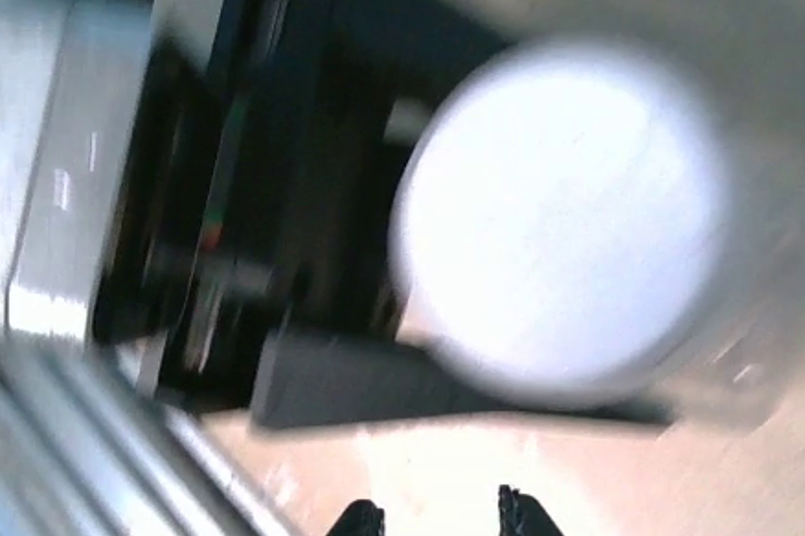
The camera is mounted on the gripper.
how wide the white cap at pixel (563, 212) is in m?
The physical width of the white cap at pixel (563, 212) comes out to 0.037 meters.

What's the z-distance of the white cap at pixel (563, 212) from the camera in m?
Looking through the camera, the white cap at pixel (563, 212) is about 0.078 meters away.

